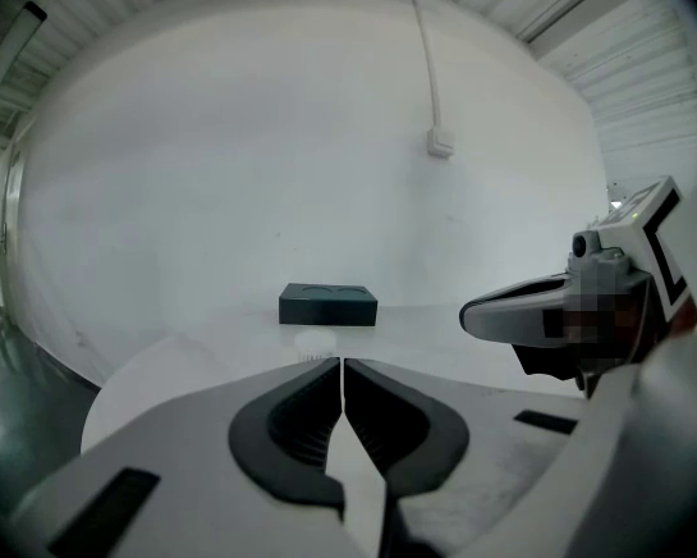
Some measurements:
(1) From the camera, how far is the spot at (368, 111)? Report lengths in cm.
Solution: It's roughly 50.2 cm from the lens.
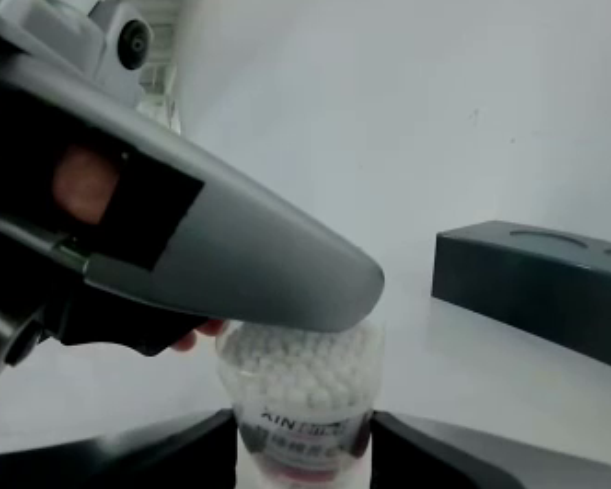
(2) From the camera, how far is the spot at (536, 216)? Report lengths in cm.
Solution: It's roughly 28.8 cm from the lens.
